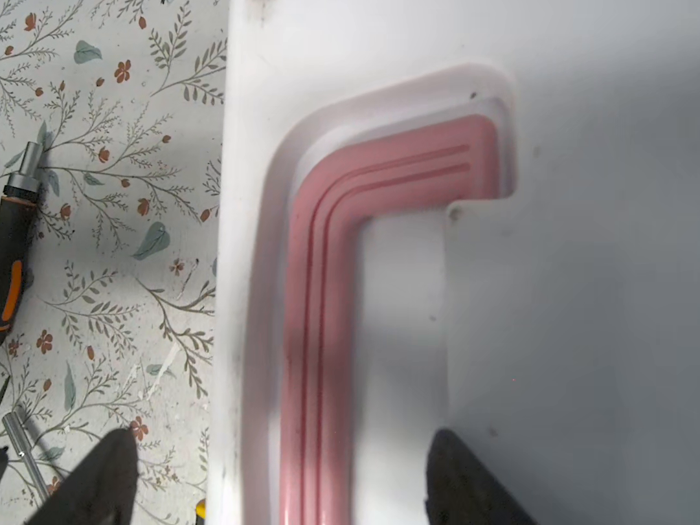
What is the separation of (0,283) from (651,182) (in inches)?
14.68

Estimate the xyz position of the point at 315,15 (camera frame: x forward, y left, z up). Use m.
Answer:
(0.113, 0.010, 0.064)

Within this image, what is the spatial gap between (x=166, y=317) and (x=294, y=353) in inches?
7.58

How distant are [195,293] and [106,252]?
3.22 inches

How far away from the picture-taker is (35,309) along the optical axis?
310 mm

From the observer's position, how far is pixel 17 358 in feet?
1.032

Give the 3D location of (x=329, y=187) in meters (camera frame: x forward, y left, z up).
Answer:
(0.113, 0.006, 0.019)

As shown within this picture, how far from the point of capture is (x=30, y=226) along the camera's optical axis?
0.313 metres

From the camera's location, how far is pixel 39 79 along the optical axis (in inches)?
12.38

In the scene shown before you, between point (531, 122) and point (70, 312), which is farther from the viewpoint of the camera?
point (70, 312)

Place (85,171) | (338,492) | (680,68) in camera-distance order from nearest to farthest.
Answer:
1. (680,68)
2. (338,492)
3. (85,171)

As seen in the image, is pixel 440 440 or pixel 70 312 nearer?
pixel 440 440

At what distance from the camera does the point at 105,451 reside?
0.270 feet

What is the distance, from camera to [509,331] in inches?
3.94

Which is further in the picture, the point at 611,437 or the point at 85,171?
the point at 85,171

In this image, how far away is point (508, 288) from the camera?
0.329 feet

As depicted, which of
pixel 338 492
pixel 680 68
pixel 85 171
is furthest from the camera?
pixel 85 171

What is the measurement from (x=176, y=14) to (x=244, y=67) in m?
0.214

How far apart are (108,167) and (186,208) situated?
7.8cm

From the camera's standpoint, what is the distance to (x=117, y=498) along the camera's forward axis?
0.275 ft

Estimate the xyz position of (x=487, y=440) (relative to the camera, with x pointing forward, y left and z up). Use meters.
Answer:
(0.101, -0.027, -0.034)

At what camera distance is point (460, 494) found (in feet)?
0.280
